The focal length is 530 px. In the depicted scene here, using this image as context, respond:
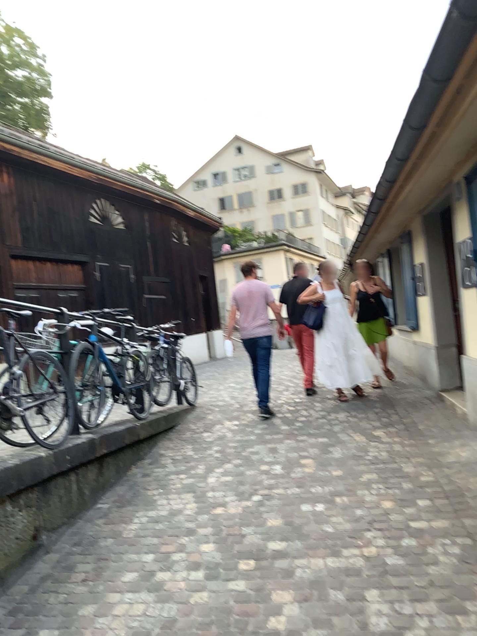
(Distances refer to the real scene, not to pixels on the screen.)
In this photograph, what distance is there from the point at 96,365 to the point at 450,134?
3307 millimetres

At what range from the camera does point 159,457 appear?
493 cm

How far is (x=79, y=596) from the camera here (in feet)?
8.98

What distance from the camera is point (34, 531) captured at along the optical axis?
10.6 ft

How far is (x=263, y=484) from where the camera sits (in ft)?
13.1

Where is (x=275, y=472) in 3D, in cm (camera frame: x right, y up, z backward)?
(29, -124, -423)

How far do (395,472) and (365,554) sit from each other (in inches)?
48.0

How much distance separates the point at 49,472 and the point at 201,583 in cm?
129

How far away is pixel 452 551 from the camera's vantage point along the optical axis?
2764 millimetres

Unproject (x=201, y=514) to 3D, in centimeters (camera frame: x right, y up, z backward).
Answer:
(-26, -134, -358)

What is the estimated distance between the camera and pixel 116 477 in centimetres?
445

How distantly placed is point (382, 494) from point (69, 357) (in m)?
2.50

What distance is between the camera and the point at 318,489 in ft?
12.4

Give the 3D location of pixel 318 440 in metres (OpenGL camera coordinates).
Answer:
(0.73, -1.15, -4.96)

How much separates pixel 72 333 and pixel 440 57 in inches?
124

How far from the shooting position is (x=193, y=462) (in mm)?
4695

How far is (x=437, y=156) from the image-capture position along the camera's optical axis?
157 inches

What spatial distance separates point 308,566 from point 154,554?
919 millimetres
